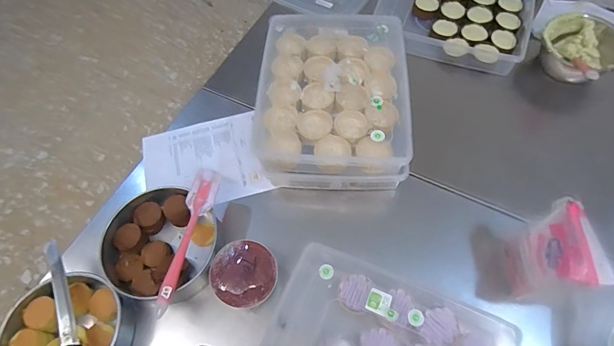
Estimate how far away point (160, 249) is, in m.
0.636
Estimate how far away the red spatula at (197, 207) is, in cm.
63.6
